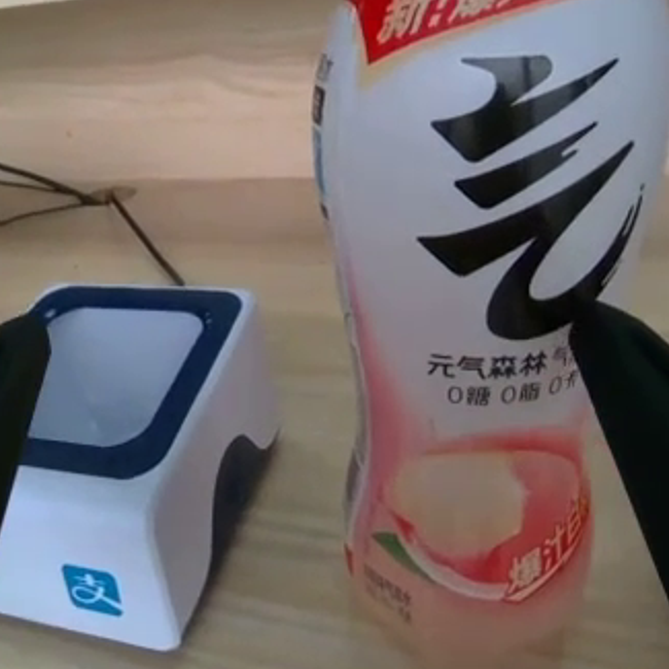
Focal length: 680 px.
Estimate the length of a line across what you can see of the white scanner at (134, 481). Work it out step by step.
Physical span ≈ 12.2 cm
Opposite edges: (108, 638), (168, 289)
Apparent span = sqrt((168 - 108)^2 + (638 - 289)^2) = 354 px
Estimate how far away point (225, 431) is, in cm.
21.8
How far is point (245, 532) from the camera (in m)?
0.238
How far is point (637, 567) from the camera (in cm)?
20.9
